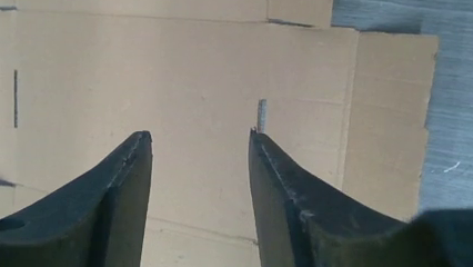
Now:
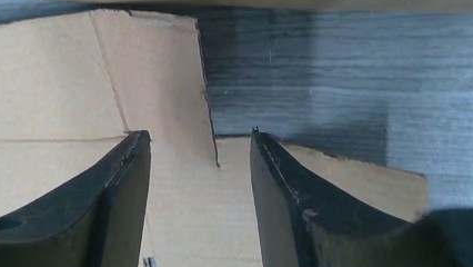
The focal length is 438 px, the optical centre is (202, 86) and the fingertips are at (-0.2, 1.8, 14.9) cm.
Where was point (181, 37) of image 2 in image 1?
out of view
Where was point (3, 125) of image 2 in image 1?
[189, 8]
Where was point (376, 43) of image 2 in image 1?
out of view
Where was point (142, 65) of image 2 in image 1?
out of view
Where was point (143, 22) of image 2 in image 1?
out of view
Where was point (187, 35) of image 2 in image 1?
out of view
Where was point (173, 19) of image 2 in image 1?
out of view
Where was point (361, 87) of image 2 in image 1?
[409, 4]
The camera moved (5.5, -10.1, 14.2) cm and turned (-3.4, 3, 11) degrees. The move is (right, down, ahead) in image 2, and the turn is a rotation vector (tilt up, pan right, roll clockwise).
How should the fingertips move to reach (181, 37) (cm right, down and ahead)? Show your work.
Match in image 1: out of view, so can't triangulate
Depth ≈ 16.2 cm
Right of the camera = (x - centre x) × depth / focal length = (181 - 202) × 16.2 / 438 = -0.8 cm
Down from the camera = (y - centre y) × depth / focal length = (37 - 86) × 16.2 / 438 = -1.8 cm
Offset = (right, down, depth) - fingertips = (-0.8, -1.8, 16.2) - (-0.2, 1.8, 14.9) = (-0.6, -3.6, 1.3) cm
Between the fingers? no
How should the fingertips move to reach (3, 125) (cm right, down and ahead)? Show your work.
Match in image 1: (189, 8)
Lens distortion: small
Without the rotation = (189, 8) rotated by (3.4, -3, -11) degrees = (148, -13)
Parallax in x = 148 - 3 = 145 px
Pixels from centre = 148 - 202 = -54 px
Depth = (focal length × move right - pixels from centre × move ahead) / parallax = (438 × 5.5 - (-54) × 14.2) / 145 = (2409 - (-766.8)) / 145 = 3175.8 / 145 = 21.9 cm
Right of the camera = (x - centre x) × depth / focal length = (3 - 202) × 21.9 / 438 = -9.9 cm
Down from the camera = (y - centre y) × depth / focal length = (125 - 86) × 21.9 / 438 = 1.9 cm
Offset = (right, down, depth) - fingertips = (-9.9, 1.9, 21.9) - (-0.2, 1.8, 14.9) = (-9.7, 0.1, 7.0) cm
Between the fingers? no
